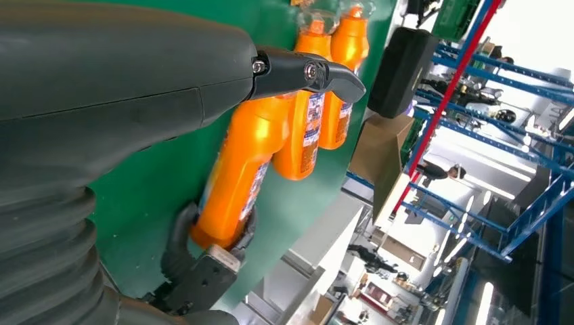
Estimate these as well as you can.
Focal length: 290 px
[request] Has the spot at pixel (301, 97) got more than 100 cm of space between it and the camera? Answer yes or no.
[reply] no
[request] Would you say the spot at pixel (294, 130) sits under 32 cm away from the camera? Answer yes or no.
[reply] no
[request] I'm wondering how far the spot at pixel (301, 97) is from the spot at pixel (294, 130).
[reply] 60 mm
